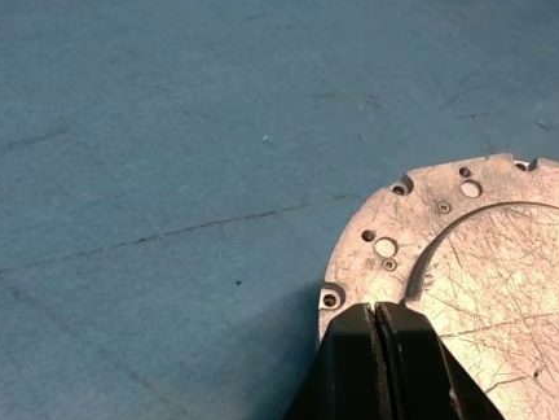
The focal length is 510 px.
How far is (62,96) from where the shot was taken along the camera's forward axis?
7.04 inches

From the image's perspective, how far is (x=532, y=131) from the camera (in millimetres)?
257

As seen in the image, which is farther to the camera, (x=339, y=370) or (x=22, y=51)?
(x=22, y=51)

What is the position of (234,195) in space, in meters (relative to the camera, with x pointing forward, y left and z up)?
(0.169, 0.014, 0.005)

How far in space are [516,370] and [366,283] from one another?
0.04 metres

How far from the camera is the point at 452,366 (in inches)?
2.81

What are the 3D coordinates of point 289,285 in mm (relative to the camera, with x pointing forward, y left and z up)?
(151, -3, -23)

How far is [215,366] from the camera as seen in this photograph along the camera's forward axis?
13.0 centimetres

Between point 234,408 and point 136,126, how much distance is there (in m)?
0.10

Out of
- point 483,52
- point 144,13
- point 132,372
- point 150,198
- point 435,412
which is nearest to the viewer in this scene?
point 435,412

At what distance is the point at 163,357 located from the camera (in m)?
0.13

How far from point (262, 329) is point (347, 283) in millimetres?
37

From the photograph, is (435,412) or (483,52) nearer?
(435,412)

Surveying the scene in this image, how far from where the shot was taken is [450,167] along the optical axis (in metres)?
0.13

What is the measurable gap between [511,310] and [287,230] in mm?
78

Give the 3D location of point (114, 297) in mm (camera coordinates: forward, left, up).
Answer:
(135, 43, -23)

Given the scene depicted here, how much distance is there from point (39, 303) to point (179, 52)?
0.392 ft

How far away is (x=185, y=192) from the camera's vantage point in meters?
0.16

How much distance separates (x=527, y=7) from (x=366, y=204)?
31.4 cm

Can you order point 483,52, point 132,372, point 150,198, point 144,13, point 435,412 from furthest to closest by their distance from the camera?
1. point 483,52
2. point 144,13
3. point 150,198
4. point 132,372
5. point 435,412

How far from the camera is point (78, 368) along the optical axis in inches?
4.76

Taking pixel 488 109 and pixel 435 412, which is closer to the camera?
pixel 435 412

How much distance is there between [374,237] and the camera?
12.1 cm
